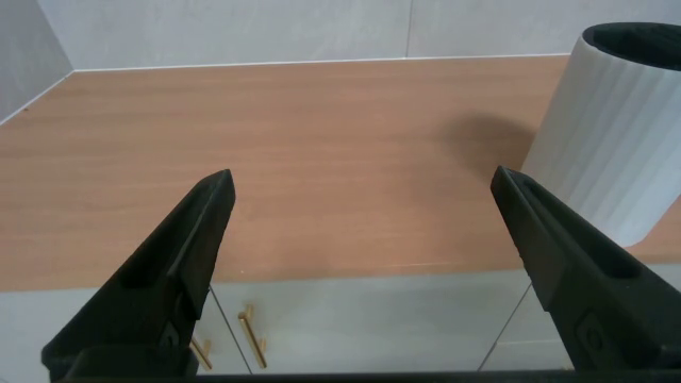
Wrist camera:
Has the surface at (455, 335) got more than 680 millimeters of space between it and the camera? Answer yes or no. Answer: no
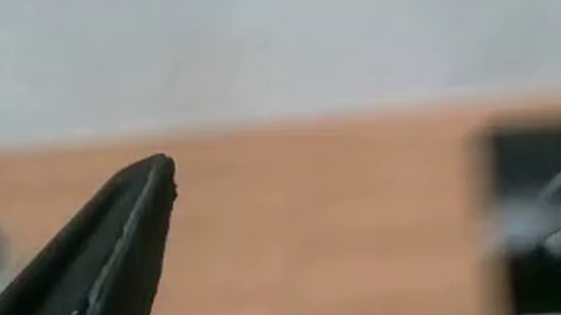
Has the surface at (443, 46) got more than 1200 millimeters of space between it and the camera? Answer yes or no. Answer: no
